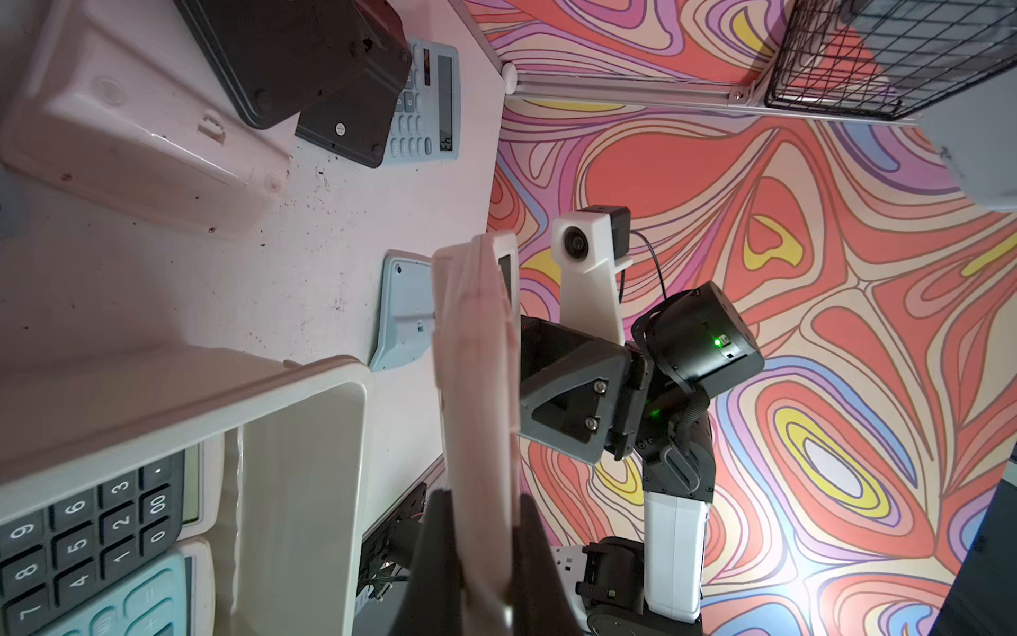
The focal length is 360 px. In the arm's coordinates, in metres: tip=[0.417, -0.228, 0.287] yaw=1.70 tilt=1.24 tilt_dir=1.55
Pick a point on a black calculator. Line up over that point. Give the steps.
Black calculator: pixel (118, 541)
Going straight down, the gripper lands at: (35, 335)
Error right in the image ≈ -0.030 m (measured parallel to the ground, though from here the point appears right of the landing spot)
Error up in the image ≈ -0.119 m
Image right, in the arm's axes = (cos(yaw), sin(yaw)) = (cos(1.70), sin(1.70)) = (-0.129, 0.992)
Image up, in the arm's axes = (-sin(yaw), cos(yaw)) = (-0.992, -0.129)
Move = error right × image right + error up × image up = -0.030 × (-0.129, 0.992) + (-0.119) × (-0.992, -0.129) = (0.122, -0.014) m
Goal = tip + move = (0.417, -0.228) + (0.122, -0.014) = (0.539, -0.242) m
Length of the move = √(0.122² + (-0.014)²) = 0.123 m
Lined up already (within 0.02 m)? 0.123 ≥ 0.02, so no
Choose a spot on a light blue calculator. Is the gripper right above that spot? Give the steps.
Light blue calculator: pixel (425, 129)
Going straight down, the gripper lands at: (35, 335)
Error right in the image ≈ 0.368 m
Error up in the image ≈ 0.021 m
Image right, in the arm's axes = (cos(yaw), sin(yaw)) = (cos(1.70), sin(1.70)) = (-0.129, 0.992)
Image up, in the arm's axes = (-sin(yaw), cos(yaw)) = (-0.992, -0.129)
Move = error right × image right + error up × image up = 0.368 × (-0.129, 0.992) + 0.021 × (-0.992, -0.129) = (-0.068, 0.362) m
Goal = tip + move = (0.417, -0.228) + (-0.068, 0.362) = (0.349, 0.134) m
Length of the move = √((-0.068)² + 0.362²) = 0.368 m
Lined up (within 0.02 m)? 0.368 ≥ 0.02, so no
